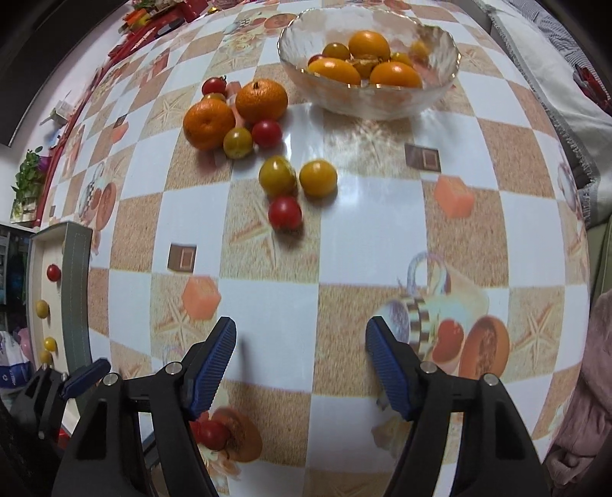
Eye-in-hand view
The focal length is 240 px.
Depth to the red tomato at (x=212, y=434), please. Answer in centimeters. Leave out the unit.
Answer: 11.7
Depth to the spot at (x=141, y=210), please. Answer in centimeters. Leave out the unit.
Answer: 16.4
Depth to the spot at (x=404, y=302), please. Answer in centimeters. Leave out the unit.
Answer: 12.0
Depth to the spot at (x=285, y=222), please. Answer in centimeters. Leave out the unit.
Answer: 12.4
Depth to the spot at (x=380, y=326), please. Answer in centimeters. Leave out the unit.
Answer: 9.7
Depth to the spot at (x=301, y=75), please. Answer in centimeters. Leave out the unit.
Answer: 9.9
